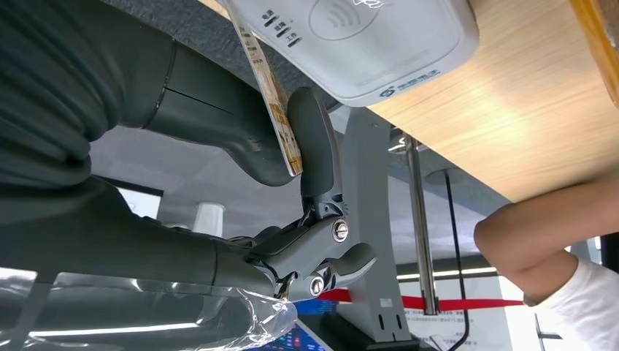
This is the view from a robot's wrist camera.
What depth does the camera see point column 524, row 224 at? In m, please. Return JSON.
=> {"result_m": 0.444}
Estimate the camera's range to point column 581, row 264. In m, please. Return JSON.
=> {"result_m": 0.510}
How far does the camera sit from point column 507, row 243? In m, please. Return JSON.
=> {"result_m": 0.466}
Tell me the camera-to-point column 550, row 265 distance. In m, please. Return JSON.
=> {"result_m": 0.501}
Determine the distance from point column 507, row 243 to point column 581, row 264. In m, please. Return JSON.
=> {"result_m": 0.157}
